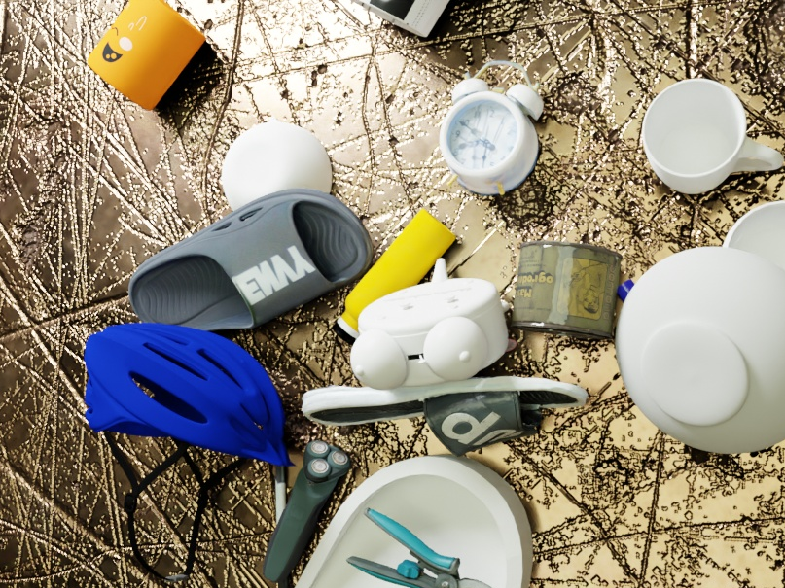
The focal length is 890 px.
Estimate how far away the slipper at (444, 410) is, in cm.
79.4
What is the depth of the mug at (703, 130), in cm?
75.2
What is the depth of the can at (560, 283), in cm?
77.8
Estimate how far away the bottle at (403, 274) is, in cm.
84.9
